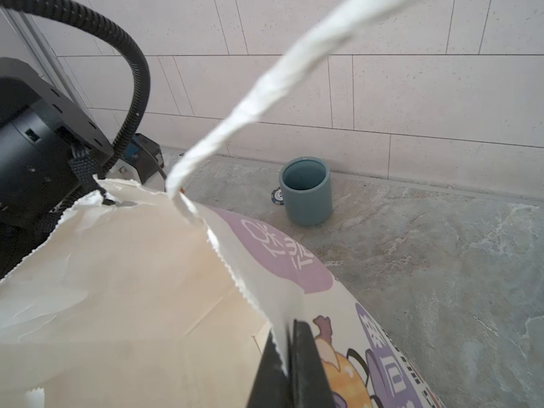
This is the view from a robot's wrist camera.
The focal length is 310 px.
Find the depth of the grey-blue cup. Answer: It's about 0.490 meters away.
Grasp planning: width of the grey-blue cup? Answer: It measures about 0.071 meters.
